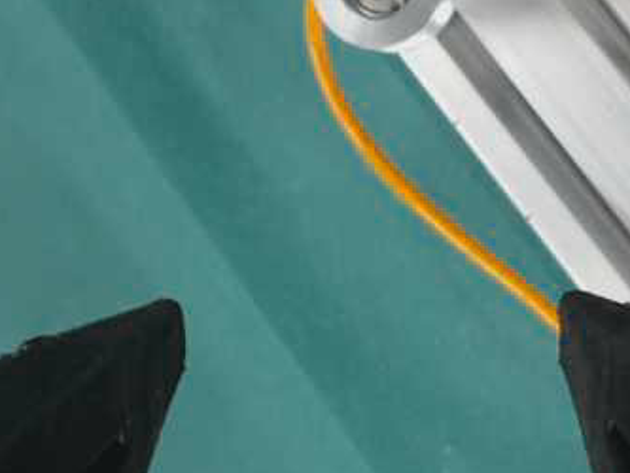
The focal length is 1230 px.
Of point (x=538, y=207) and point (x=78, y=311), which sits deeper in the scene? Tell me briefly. Point (x=78, y=311), I'd say.
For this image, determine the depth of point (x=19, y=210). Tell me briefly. 39 centimeters from the camera.
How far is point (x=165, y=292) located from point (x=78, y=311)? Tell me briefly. Approximately 3 centimeters.
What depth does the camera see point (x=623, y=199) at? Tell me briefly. Depth: 29 centimeters.
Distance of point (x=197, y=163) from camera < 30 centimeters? No
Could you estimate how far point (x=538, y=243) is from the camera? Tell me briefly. Roughly 33 centimeters.
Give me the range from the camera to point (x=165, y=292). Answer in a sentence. Its depth is about 37 centimeters.
